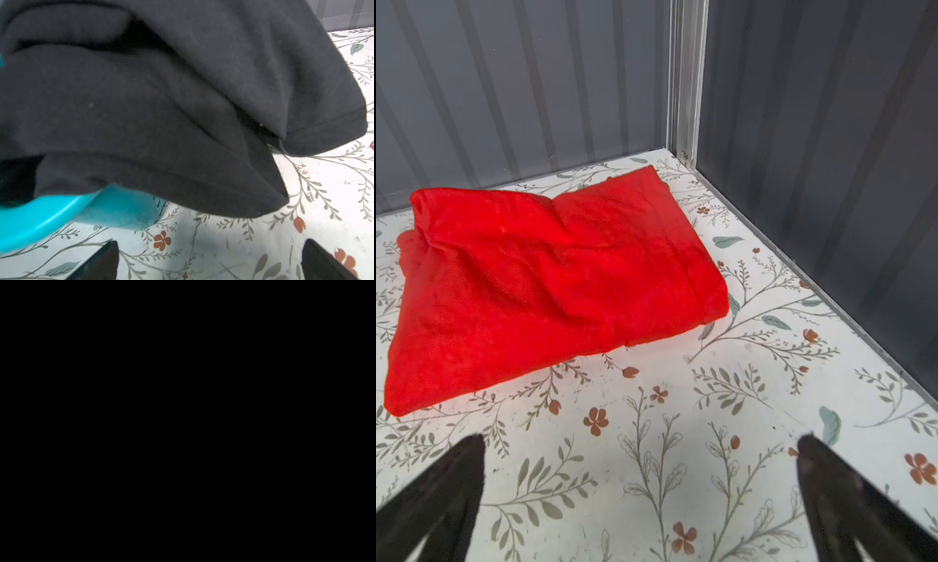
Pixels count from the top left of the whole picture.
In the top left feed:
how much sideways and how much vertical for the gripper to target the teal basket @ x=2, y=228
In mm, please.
63mm left and 41mm up
